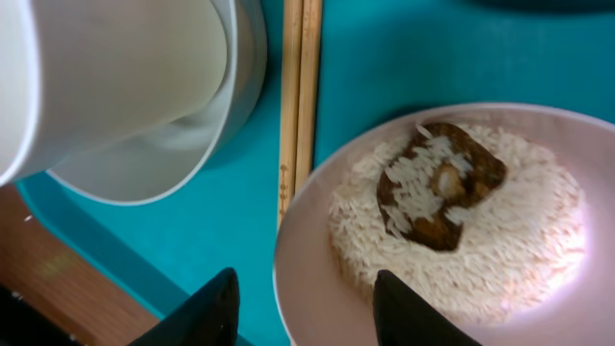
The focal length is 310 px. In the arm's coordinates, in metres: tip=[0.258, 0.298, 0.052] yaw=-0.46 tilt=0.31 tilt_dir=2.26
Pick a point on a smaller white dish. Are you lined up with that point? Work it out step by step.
Smaller white dish: at (312, 259)
Going straight down, the gripper lands at: (327, 237)
Error right in the image ≈ -0.004 m
Error up in the image ≈ -0.007 m
Image right, in the arm's axes = (cos(yaw), sin(yaw)) = (cos(-0.46), sin(-0.46)) = (0.896, -0.444)
Image up, in the arm's axes = (-sin(yaw), cos(yaw)) = (0.444, 0.896)
Move = error right × image right + error up × image up = -0.004 × (0.896, -0.444) + (-0.007) × (0.444, 0.896) = (-0.007, -0.004) m
Goal = tip + move = (0.258, 0.298) + (-0.007, -0.004) = (0.251, 0.294) m
Length of the move = √((-0.007)² + (-0.004)²) = 0.008 m
Lined up (within 0.02 m)? 0.008 < 0.02, so yes
